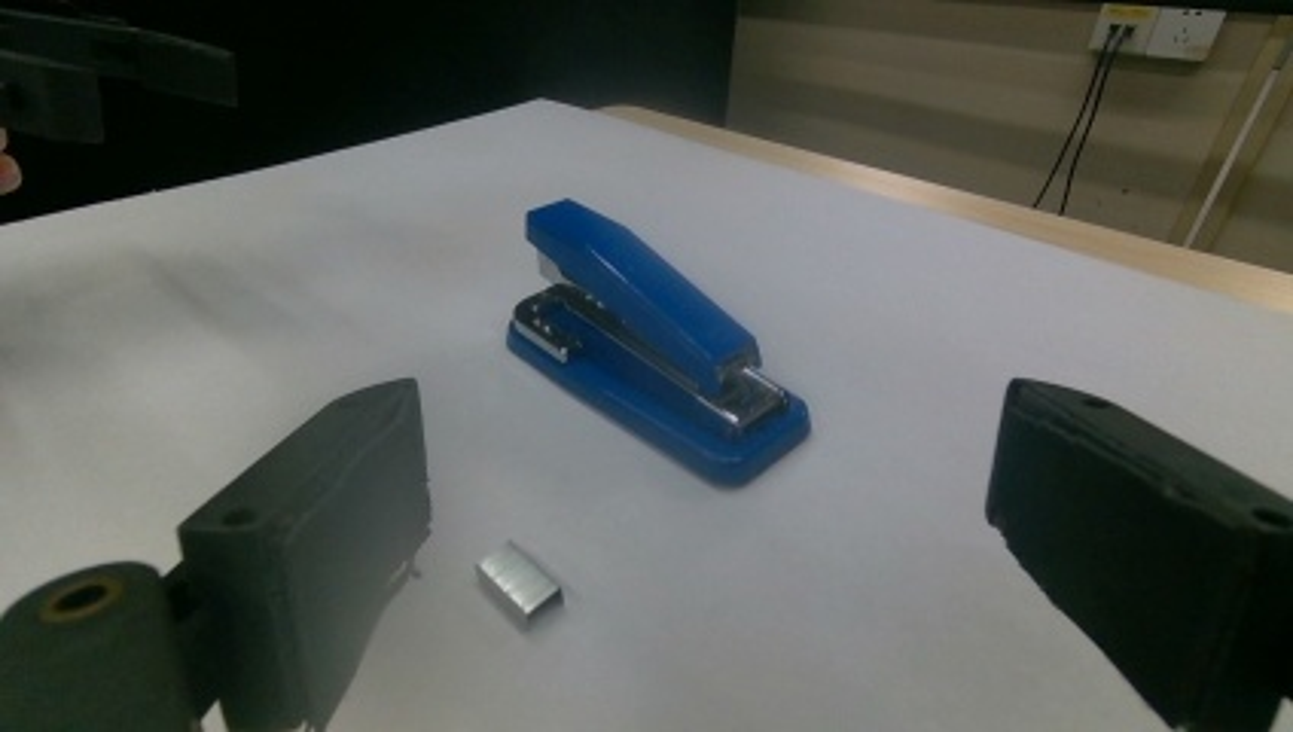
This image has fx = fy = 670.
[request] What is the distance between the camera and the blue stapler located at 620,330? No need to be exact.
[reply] 10 in
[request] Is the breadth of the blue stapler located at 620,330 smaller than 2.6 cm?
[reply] no
